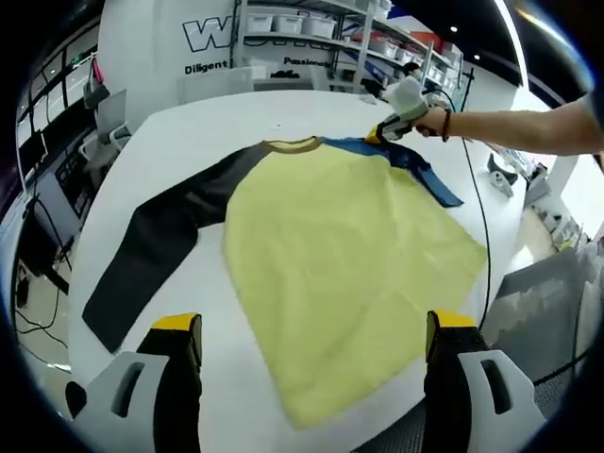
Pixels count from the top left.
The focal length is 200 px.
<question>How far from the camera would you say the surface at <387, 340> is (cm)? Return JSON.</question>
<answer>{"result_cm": 15.7}</answer>
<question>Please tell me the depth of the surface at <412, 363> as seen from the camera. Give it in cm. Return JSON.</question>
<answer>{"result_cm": 14.1}</answer>
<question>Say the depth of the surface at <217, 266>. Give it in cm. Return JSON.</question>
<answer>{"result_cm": 19.7}</answer>
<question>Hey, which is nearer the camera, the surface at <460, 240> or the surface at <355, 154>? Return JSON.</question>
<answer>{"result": "surface at <460, 240>"}</answer>
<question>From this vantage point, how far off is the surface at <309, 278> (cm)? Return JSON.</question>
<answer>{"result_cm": 19.7}</answer>
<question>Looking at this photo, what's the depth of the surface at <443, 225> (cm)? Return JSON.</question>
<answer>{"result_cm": 28.0}</answer>
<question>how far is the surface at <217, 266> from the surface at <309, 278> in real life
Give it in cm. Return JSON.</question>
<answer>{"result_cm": 9.8}</answer>
